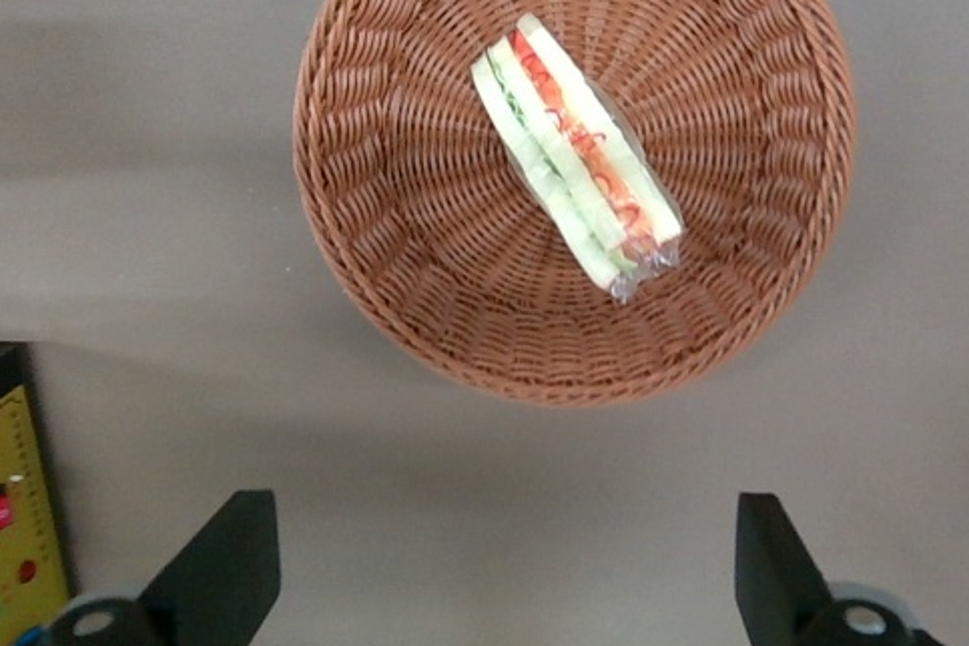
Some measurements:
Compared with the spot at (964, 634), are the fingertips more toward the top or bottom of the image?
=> Top.
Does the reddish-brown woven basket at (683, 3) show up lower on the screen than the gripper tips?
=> No.
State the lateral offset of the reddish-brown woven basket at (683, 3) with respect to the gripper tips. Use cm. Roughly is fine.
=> 7 centimeters right.
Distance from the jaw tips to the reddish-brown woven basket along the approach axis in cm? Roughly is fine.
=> 29 centimeters.
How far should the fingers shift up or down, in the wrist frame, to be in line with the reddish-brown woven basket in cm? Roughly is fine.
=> 14 centimeters up.
